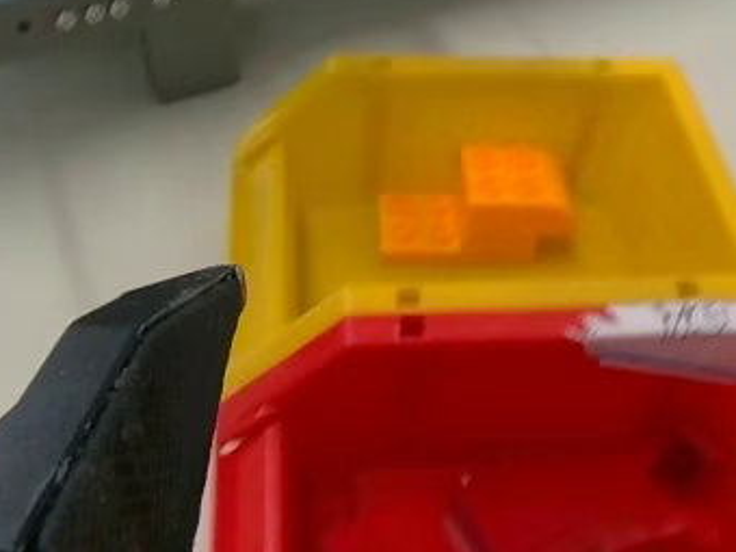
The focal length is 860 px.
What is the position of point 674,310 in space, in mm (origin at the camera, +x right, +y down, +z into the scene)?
(97, 11, 263)

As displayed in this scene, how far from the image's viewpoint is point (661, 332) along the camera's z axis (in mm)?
260

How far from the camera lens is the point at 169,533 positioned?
81 mm

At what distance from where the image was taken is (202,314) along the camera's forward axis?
90mm

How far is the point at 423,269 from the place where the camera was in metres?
0.356

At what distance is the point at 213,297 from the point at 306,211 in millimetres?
276

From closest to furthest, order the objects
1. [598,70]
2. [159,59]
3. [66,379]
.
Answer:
1. [66,379]
2. [598,70]
3. [159,59]

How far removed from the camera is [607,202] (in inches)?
14.51

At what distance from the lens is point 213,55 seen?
0.402 metres

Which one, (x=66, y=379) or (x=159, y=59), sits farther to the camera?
(x=159, y=59)

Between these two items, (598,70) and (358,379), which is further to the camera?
(598,70)

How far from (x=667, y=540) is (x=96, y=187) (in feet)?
0.876

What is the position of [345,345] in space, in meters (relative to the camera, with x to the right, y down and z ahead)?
(-0.006, 0.020, 0.249)

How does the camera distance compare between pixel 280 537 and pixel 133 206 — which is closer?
pixel 280 537

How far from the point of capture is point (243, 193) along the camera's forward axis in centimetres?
33.6

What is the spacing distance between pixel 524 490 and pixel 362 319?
90 millimetres

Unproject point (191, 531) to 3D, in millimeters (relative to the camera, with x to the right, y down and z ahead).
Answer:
(-17, 25, 87)

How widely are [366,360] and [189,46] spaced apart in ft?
0.682

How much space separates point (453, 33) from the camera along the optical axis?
1.495 feet

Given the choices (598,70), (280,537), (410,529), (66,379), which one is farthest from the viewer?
(598,70)

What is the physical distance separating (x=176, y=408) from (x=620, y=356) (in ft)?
0.680

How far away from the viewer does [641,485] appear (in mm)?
294

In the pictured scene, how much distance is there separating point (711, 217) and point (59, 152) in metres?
0.276
